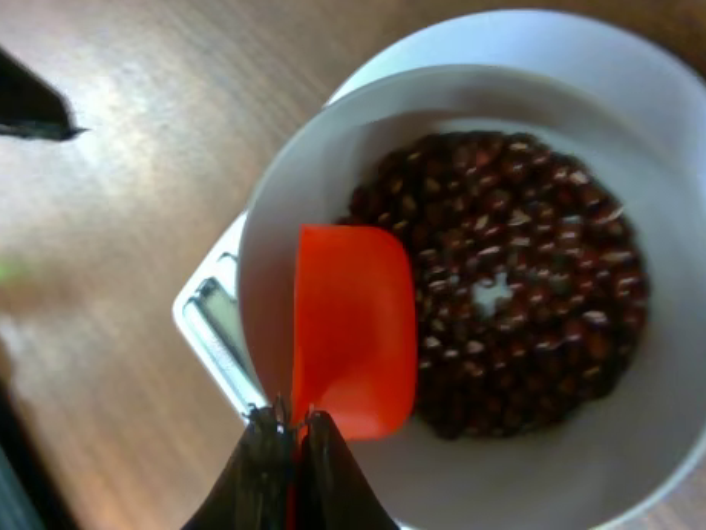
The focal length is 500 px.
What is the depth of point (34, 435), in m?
0.388
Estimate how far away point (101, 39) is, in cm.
28.5
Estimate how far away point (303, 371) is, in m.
0.115
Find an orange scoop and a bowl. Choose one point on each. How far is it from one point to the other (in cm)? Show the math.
Orange scoop: pixel (354, 377), depth ≈ 11.7 cm
Bowl: pixel (568, 477), depth ≈ 12.4 cm
Offset in the image plane ≈ 6.2 cm
Depth offset = 12.4 − 11.7 = 0.7 cm
Distance = √(offset in the image plane² + depth offset²) = √(6.2² + 0.7²) = 6.2 cm
